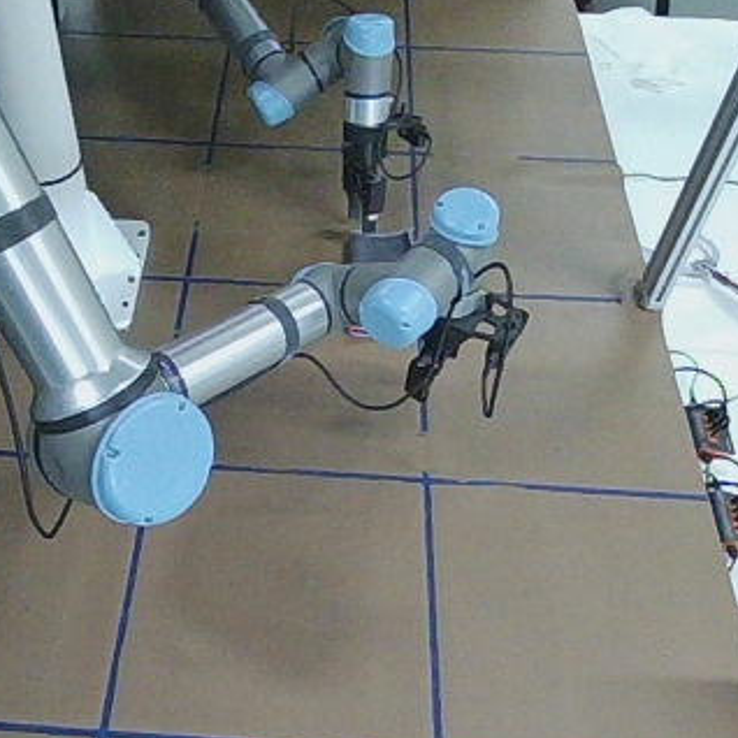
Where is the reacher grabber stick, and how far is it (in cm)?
(704, 258), 165.5 cm
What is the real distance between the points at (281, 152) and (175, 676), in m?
1.116
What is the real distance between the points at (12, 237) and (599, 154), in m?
1.443
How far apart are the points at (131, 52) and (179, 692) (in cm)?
151.6
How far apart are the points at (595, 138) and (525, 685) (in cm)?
122.0
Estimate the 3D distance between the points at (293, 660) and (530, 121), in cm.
130.3
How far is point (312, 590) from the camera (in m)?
1.131
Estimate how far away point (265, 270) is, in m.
1.498
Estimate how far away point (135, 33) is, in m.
1.959
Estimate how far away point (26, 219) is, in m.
0.639
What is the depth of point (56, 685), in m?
1.058
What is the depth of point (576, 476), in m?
1.245
